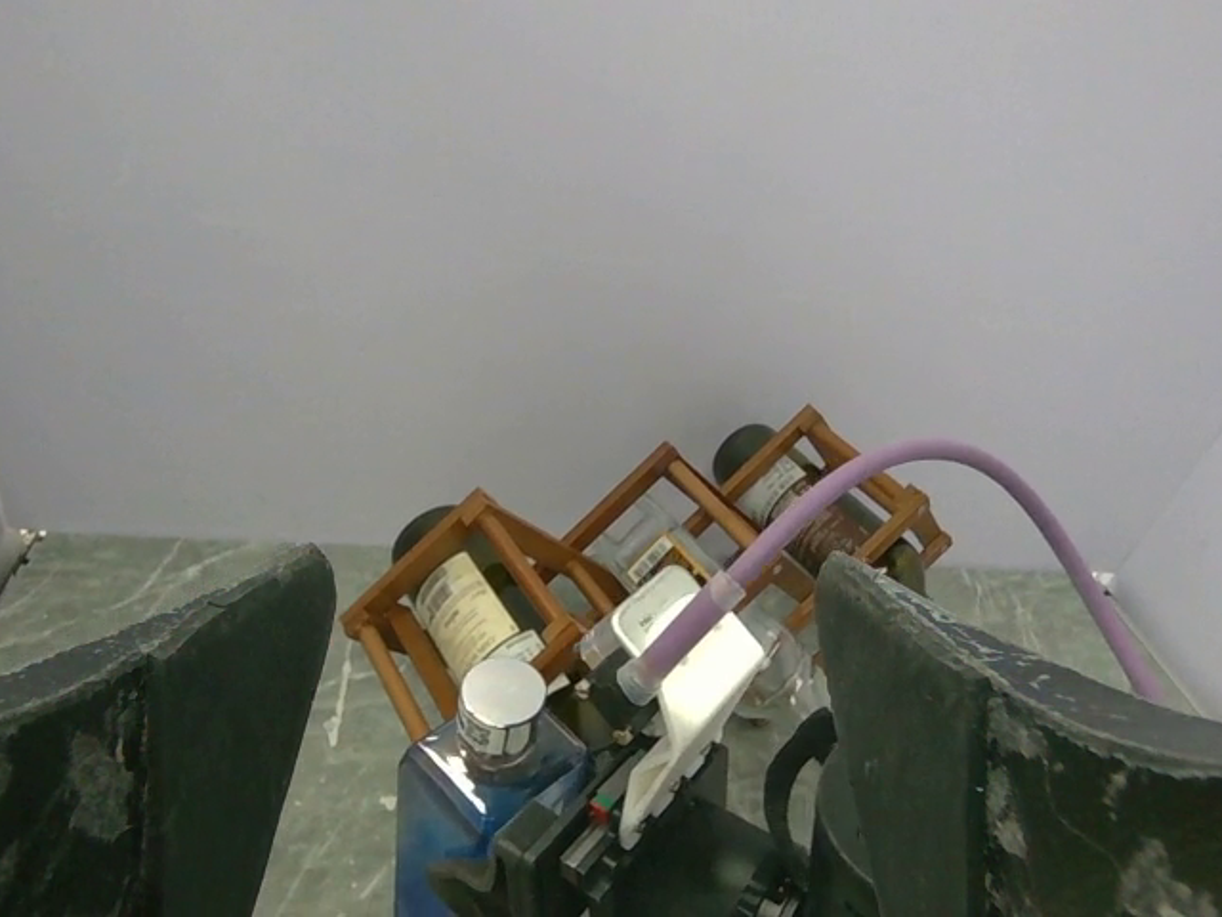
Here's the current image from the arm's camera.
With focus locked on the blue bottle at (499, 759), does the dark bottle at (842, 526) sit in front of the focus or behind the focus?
behind the focus
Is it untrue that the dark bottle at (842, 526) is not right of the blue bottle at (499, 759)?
yes
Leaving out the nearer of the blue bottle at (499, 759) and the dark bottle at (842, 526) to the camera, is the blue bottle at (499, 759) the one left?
no
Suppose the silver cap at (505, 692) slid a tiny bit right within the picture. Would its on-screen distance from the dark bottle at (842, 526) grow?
no
